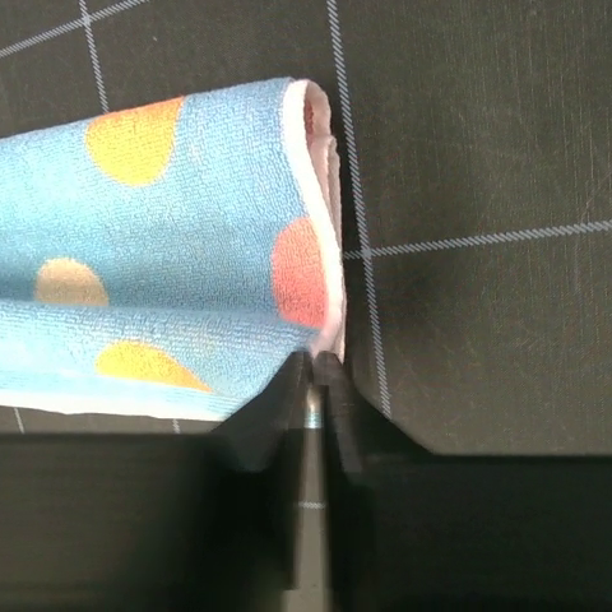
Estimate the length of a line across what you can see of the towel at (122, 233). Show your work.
Physical size ≈ 11.7 cm
Endpoints: (117, 112), (131, 413)
Size in the image = √((131 − 117)² + (413 − 112)²) = 301 px
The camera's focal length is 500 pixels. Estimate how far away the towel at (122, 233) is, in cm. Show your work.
Distance from the camera = focal length × physical size ÷ size in the image = 500 × 11.7 ÷ 301 = 19.4 cm
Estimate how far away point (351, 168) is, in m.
0.178
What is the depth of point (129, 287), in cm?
20.3
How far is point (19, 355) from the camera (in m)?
0.192
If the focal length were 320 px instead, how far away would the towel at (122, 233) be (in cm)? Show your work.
Distance from the camera = focal length × physical size ÷ size in the image = 320 × 11.7 ÷ 301 = 12.4 cm
